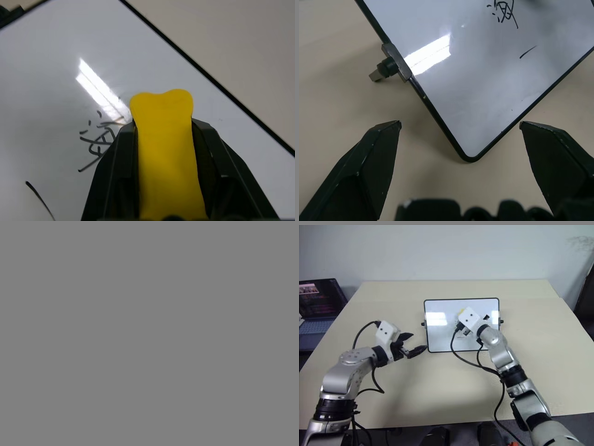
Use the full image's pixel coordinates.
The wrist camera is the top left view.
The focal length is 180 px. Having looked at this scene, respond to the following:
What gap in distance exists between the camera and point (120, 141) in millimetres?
72

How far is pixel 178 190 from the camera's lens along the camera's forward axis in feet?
0.234

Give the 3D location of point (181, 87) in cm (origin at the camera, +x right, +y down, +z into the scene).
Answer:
(2.6, -1.6, 13.1)

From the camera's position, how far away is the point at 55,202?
0.334 ft

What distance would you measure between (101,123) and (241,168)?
0.083 meters

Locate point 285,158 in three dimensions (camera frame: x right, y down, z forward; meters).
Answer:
(0.097, 0.034, 0.125)

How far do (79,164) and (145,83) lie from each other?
0.069m

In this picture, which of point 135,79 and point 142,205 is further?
point 135,79

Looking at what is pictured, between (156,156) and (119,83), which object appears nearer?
(156,156)

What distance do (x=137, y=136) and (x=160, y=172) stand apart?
1.8 centimetres

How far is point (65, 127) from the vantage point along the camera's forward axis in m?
0.113

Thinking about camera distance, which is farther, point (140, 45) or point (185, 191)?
point (140, 45)

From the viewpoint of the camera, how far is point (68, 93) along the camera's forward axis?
0.118 metres

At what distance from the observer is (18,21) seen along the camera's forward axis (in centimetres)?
12.6

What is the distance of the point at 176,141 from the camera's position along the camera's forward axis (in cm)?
8.2

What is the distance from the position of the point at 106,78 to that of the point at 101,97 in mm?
14

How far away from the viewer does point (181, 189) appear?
71 millimetres
